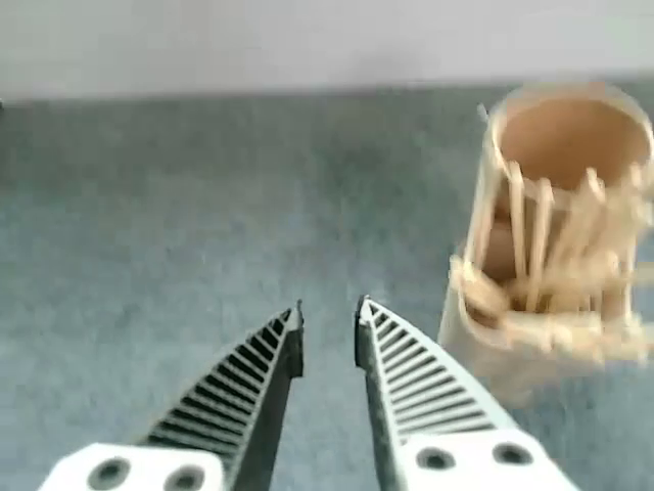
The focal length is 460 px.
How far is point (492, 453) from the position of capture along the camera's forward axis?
0.075 metres

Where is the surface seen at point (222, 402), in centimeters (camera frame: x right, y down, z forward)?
(-2.1, 3.3, 9.5)

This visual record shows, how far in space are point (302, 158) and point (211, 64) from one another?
0.159 m

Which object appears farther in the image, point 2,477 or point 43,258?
point 43,258

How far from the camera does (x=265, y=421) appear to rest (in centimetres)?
9.9

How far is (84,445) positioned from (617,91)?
1.959 feet

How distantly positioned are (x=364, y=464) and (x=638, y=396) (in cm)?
20.3

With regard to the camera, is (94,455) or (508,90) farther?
(508,90)

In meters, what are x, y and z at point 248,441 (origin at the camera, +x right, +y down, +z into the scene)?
(-0.014, 0.037, 0.086)

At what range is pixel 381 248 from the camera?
0.416m

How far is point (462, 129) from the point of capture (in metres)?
0.478

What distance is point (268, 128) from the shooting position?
51.1 cm

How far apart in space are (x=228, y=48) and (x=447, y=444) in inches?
19.96

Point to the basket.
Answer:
[501,358]

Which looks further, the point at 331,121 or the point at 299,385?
the point at 331,121

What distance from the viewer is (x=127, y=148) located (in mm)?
519

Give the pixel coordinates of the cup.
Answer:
[572,143]

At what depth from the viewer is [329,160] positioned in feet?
1.564

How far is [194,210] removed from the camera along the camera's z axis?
1.521 ft
